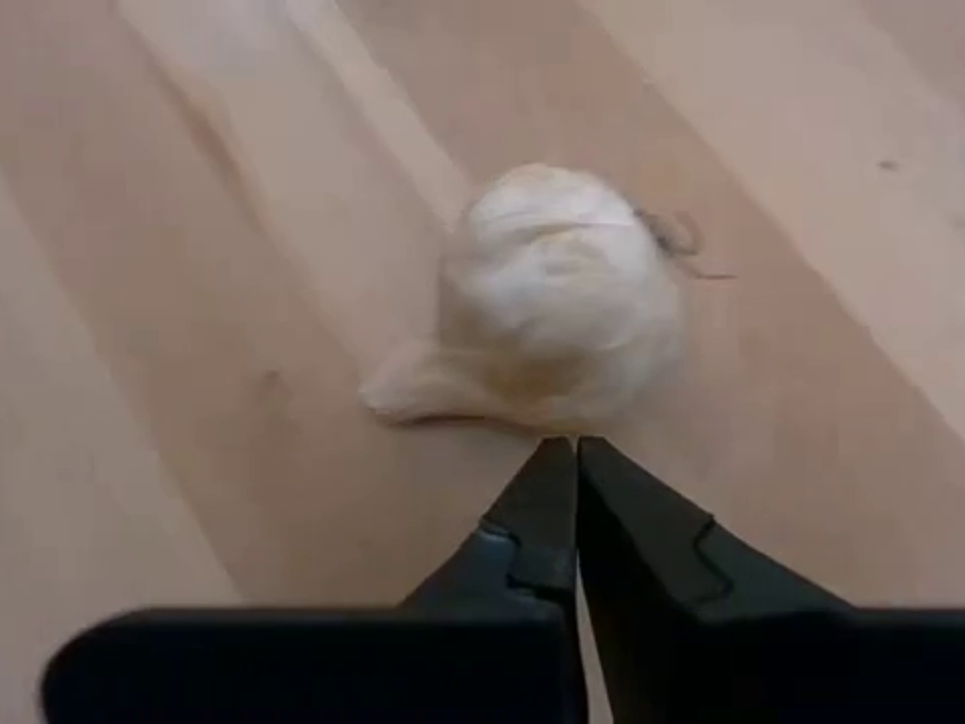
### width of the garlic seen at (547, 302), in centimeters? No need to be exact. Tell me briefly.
Side to side, the width of the garlic seen at (547, 302) is about 4 centimeters.

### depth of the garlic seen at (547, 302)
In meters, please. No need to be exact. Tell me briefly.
The range from the camera to the garlic seen at (547, 302) is 0.11 meters.

